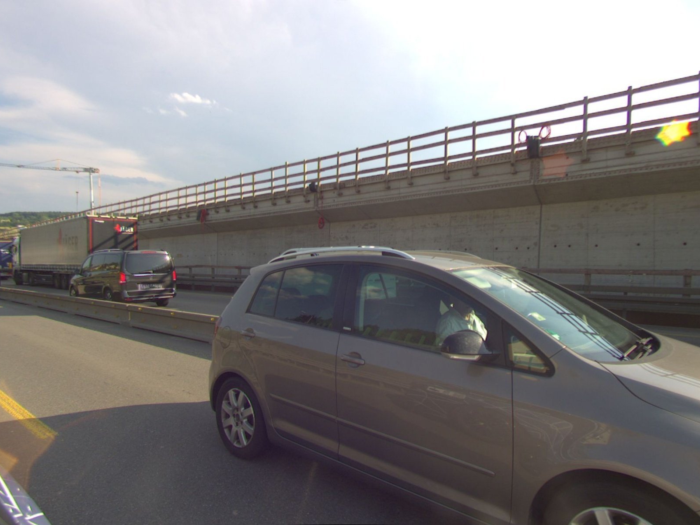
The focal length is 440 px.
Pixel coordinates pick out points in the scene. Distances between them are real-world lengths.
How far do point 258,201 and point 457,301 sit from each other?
21.0 meters

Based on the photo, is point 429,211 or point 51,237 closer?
point 429,211

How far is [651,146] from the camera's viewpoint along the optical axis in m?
12.1

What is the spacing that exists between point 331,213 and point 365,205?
2179 millimetres

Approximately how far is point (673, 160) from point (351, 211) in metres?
11.7

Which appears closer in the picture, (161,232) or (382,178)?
(382,178)

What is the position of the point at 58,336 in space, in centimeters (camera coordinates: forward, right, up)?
(916, -617, -152)

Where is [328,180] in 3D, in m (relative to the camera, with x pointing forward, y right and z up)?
(19.97, -0.98, 3.64)

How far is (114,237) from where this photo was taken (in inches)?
920

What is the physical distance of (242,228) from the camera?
1010 inches

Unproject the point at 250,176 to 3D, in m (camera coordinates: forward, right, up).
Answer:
(23.80, -5.42, 4.56)

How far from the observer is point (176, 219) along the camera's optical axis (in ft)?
97.1

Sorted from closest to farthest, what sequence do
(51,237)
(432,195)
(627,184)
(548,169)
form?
(627,184), (548,169), (432,195), (51,237)

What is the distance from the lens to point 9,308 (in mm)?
15701

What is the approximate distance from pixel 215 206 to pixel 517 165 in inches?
710

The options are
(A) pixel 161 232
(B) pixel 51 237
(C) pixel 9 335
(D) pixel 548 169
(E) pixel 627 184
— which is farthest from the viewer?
(A) pixel 161 232

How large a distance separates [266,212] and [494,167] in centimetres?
1251

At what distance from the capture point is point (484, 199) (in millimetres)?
15724

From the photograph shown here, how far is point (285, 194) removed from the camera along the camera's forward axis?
21886 mm

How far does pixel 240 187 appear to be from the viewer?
80.0ft

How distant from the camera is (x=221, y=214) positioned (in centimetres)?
2602

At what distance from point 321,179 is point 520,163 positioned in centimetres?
912
